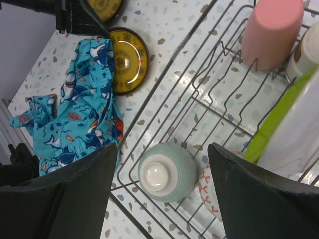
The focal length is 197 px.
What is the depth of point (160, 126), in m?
0.416
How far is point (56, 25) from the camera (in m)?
0.372
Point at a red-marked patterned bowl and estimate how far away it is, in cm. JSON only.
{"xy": [207, 186], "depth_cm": 30.4}
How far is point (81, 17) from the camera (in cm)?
38.8
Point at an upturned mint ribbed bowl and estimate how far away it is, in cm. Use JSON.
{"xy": [167, 172], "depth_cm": 31.6}
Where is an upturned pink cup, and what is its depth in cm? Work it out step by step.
Location: (272, 32)
Endpoints: (246, 23), (295, 40)
Apparent size = √((295 − 246)² + (40 − 23)²) = 52 px
Actual size ≈ 6.7 cm
Distance = focal length × actual size ÷ apparent size = 197 × 6.7 ÷ 52 = 25.4 cm
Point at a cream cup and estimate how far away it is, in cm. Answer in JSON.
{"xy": [309, 47], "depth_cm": 23.5}
